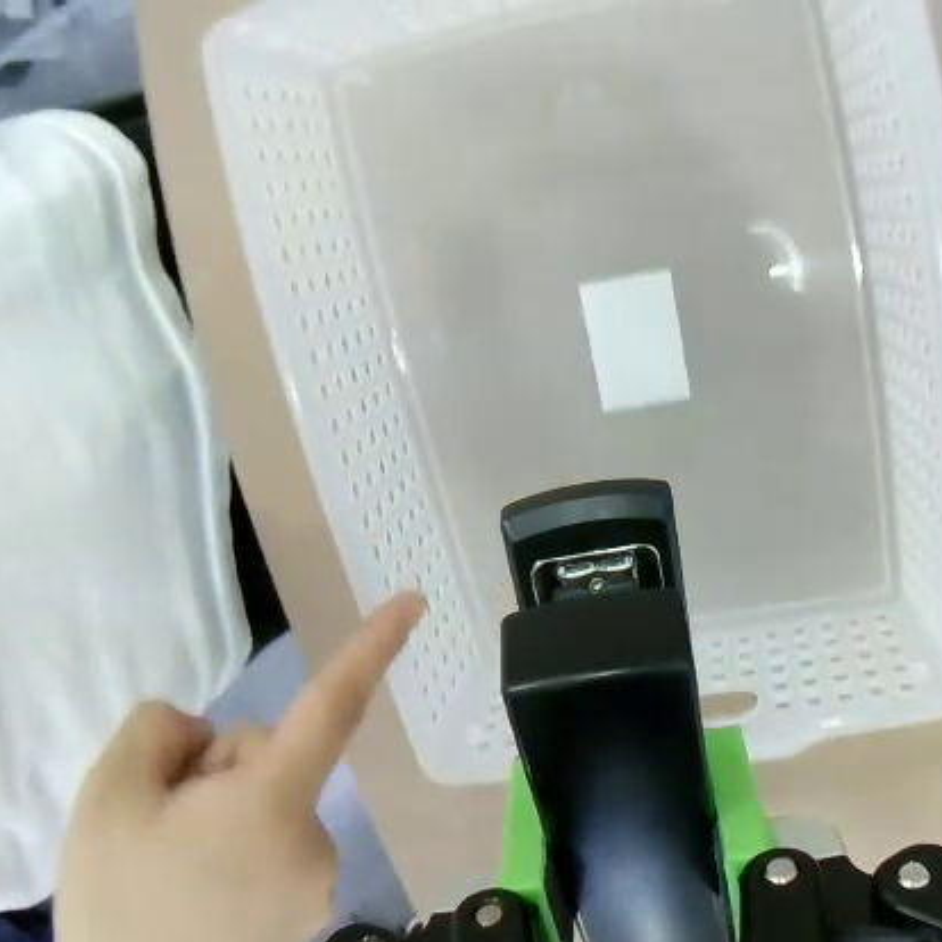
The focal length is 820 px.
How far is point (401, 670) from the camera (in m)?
0.311
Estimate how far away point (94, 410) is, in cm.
33.5
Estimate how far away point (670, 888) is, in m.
0.125
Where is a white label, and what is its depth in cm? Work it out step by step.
Location: (635, 331)
Edge pixels: (625, 279), (646, 407)
Apparent size = √((646 - 625)² + (407 - 279)²) = 130 px
Actual size ≈ 5.0 cm
Depth = focal length × actual size / apparent size = 820 × 5.0 / 130 = 31.5 cm
